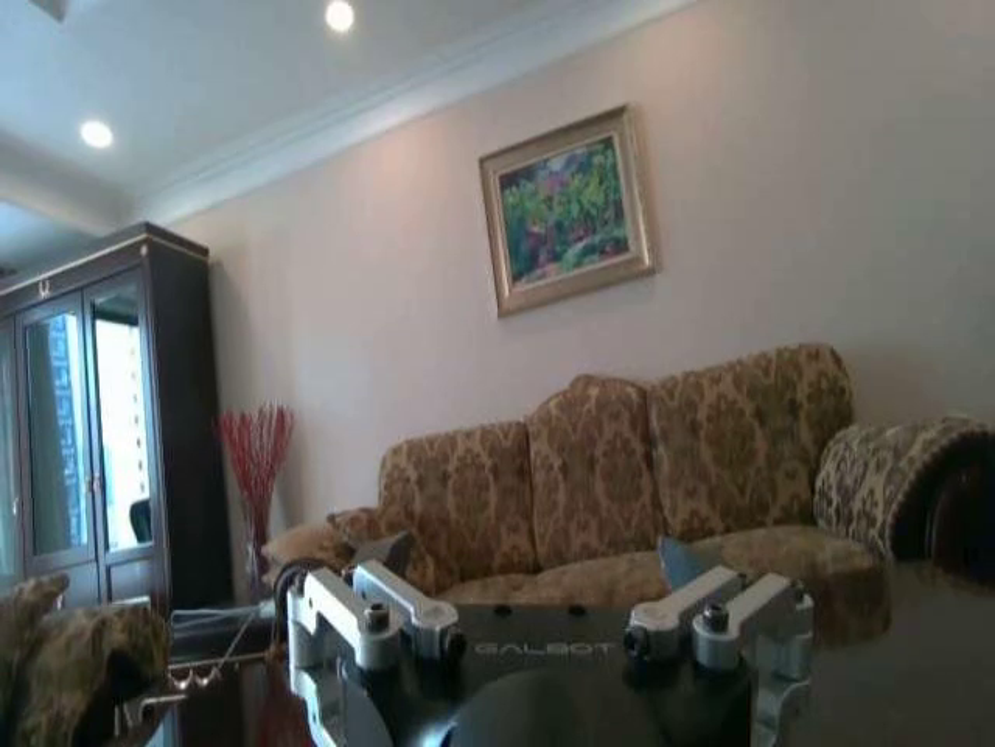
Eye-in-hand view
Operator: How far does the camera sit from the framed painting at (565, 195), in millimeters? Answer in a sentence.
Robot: In this image, the depth of the framed painting at (565, 195) is roughly 2585 mm.
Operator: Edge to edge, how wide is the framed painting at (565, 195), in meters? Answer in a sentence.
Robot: The estimated width of the framed painting at (565, 195) is 0.789 m.
